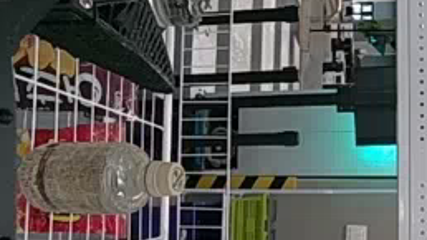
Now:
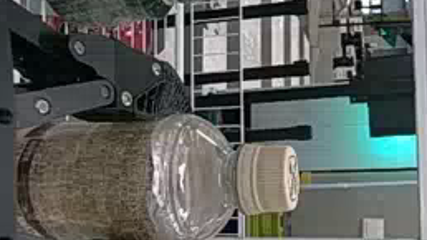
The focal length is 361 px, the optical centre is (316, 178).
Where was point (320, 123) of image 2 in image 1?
[306, 129]
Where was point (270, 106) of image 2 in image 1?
[257, 111]
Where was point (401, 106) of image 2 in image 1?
[387, 116]
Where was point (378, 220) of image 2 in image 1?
[361, 227]
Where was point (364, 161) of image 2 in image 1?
[350, 168]
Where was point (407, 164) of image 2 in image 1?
[392, 173]
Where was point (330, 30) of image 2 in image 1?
[320, 35]
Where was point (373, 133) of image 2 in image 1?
[359, 141]
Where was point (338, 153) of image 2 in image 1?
[324, 159]
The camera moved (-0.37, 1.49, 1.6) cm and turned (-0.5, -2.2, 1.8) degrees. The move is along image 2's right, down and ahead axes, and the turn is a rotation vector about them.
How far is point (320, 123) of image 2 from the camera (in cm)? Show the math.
Match in image 1: (306, 129)
Lens distortion: small
Without the rotation = (306, 129) rotated by (0.5, 2.2, -1.8) degrees = (318, 126)
Parallax in y = 126 - 123 = 3 px, too small to triangulate
Depth ~ 222.3 cm
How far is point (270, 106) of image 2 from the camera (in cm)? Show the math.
Match in image 1: (257, 111)
Lens distortion: small
Without the rotation = (257, 111) rotated by (0.5, 2.2, -1.8) degrees = (269, 110)
Parallax in y = 110 - 106 = 4 px, too small to triangulate
Depth ~ 228.4 cm
